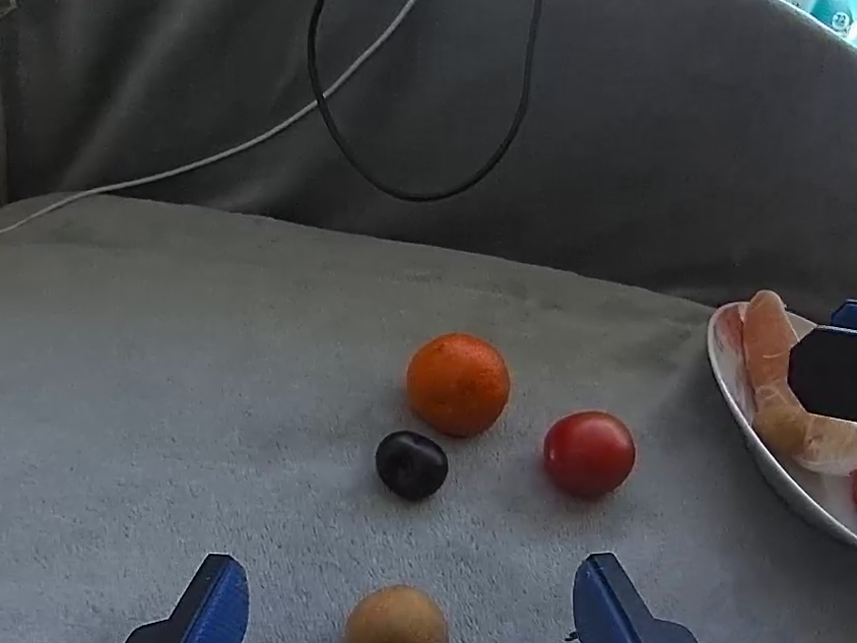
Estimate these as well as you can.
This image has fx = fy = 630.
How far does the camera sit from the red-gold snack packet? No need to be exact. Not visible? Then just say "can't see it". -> can't see it
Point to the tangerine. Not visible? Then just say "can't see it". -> (457, 383)
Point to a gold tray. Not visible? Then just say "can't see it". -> can't see it
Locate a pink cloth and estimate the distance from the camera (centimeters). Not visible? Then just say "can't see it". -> can't see it
